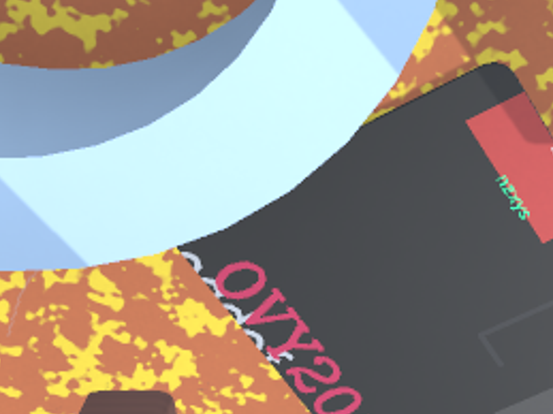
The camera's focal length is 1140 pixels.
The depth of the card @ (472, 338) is 0.17 m.
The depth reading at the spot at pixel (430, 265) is 0.16 m.
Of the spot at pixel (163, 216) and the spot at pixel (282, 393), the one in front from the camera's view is the spot at pixel (163, 216).
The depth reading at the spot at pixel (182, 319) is 0.17 m.
